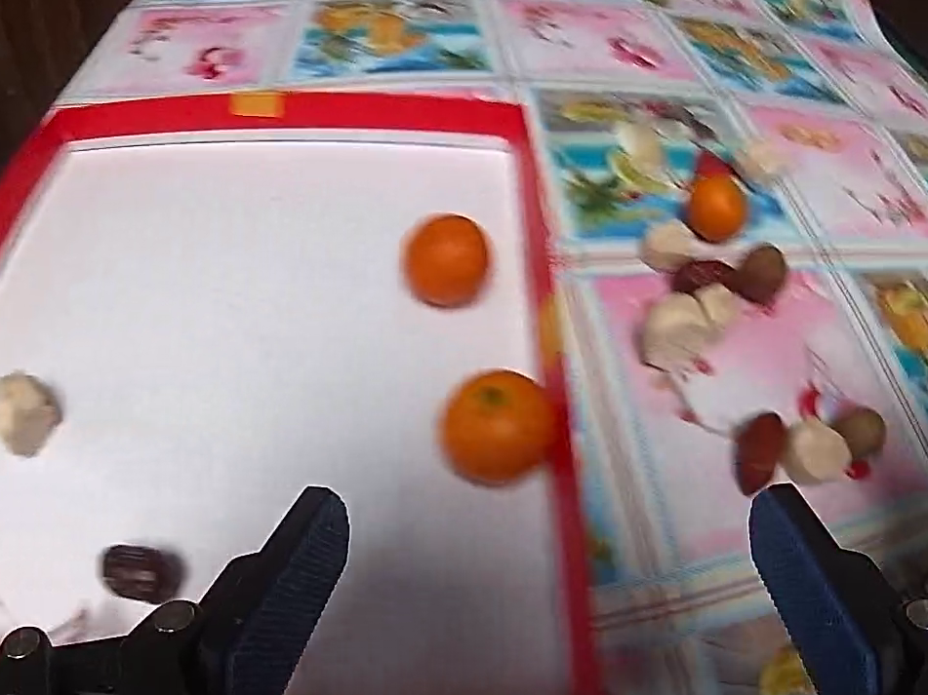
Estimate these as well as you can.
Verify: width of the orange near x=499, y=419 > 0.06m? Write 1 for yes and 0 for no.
0
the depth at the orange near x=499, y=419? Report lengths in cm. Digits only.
17.0
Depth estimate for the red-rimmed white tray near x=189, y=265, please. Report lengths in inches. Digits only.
8.5
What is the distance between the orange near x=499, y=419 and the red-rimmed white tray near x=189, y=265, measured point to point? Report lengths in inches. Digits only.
5.9
